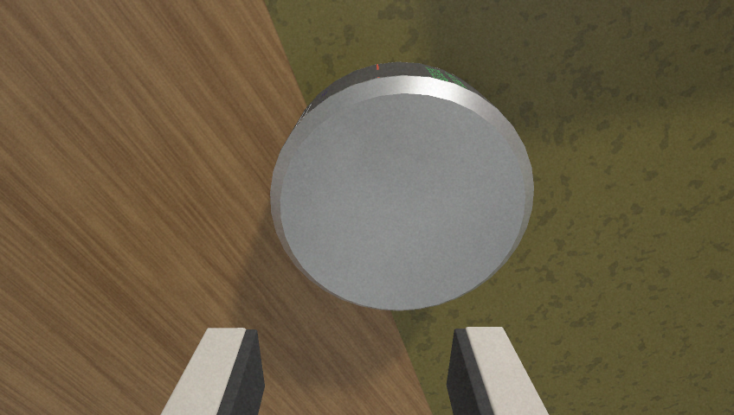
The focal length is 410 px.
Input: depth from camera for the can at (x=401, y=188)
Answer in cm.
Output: 12.4 cm.
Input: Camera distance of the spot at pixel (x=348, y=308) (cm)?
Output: Around 19.2 cm.
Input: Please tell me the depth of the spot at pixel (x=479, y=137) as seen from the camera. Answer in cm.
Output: Close to 11.6 cm.
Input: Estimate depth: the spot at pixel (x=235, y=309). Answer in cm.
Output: About 19.3 cm.
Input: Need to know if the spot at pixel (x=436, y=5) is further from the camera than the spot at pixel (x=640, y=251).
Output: No
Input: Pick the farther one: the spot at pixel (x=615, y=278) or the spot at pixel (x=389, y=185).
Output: It's the spot at pixel (x=615, y=278).
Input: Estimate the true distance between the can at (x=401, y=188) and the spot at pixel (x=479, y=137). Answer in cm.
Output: roughly 2.7 cm
